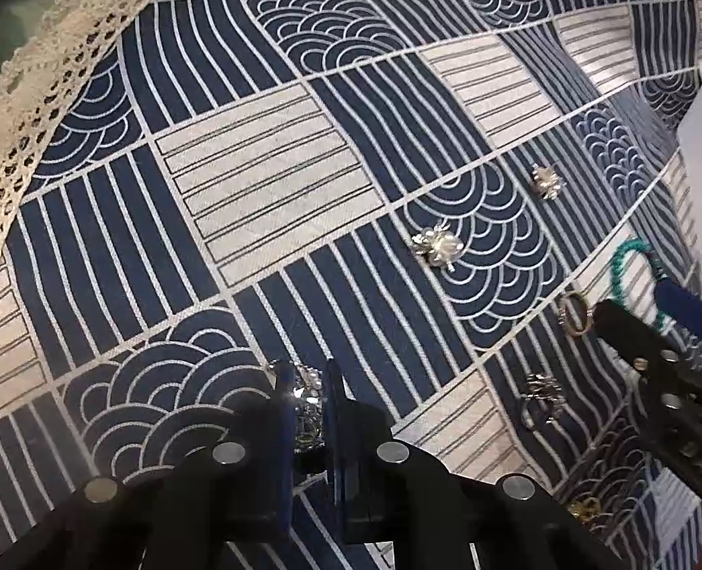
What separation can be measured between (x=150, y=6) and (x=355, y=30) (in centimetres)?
10.9

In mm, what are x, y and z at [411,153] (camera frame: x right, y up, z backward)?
(29, 60, -182)

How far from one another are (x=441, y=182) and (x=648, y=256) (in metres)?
0.159

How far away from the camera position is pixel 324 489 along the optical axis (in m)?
0.136

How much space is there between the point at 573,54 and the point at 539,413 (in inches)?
10.56

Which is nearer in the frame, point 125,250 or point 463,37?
point 125,250

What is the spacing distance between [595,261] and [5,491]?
11.60 inches

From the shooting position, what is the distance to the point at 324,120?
0.569 feet

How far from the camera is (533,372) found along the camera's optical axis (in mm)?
172

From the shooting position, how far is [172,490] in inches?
2.56

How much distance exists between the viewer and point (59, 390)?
118 millimetres

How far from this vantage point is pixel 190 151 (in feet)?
0.501

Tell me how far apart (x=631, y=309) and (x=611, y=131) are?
5.08 inches

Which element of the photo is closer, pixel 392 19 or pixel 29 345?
pixel 29 345

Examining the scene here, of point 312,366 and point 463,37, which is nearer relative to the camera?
point 312,366

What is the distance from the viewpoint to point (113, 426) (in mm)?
121

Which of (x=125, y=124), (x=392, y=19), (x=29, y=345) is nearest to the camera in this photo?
(x=29, y=345)

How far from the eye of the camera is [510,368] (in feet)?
0.555

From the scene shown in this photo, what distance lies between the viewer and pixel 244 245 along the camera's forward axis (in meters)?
0.150

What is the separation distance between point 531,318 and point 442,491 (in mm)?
129

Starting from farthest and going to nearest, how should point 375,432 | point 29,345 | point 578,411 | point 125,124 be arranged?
point 578,411 > point 125,124 > point 29,345 > point 375,432

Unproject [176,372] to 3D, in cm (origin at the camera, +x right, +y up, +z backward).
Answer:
(-6.0, -3.1, -13.2)

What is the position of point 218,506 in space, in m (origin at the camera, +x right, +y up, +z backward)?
(-0.023, -0.042, -0.067)
